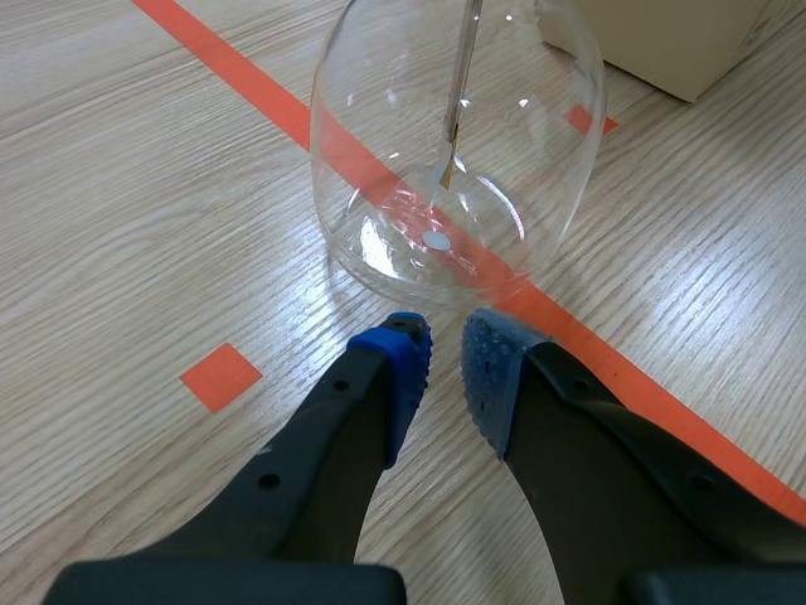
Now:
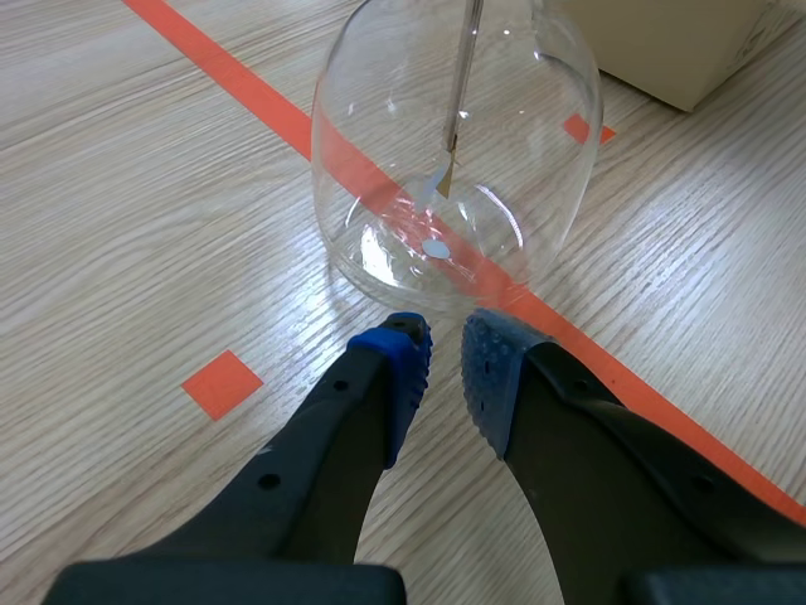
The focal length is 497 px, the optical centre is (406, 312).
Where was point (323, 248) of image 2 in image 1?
[322, 240]
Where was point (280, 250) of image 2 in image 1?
[279, 241]
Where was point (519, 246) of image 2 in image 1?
[520, 238]
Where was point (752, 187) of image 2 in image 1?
[756, 178]
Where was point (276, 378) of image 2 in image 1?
[275, 371]
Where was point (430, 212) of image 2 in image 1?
[430, 203]
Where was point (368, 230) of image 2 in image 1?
[368, 221]
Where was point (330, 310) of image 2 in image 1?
[329, 302]
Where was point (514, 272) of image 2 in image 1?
[515, 264]
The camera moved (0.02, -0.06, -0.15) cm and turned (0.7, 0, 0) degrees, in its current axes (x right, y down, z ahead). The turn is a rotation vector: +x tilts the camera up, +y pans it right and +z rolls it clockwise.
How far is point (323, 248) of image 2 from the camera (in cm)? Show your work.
Match in image 1: (322, 240)
Lens distortion: small
With the camera's turn undone = (322, 240) rotated by (-0.7, 0, 0) degrees = (322, 246)
Parallax in y = 246 - 248 = -2 px, too small to triangulate
Depth ~ 20.5 cm
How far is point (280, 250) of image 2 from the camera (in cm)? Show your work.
Match in image 1: (279, 241)
Lens distortion: small
With the camera's turn undone = (279, 241) rotated by (-0.7, 0, 0) degrees = (279, 247)
Parallax in y = 247 - 250 = -3 px, too small to triangulate
Depth ~ 20.3 cm
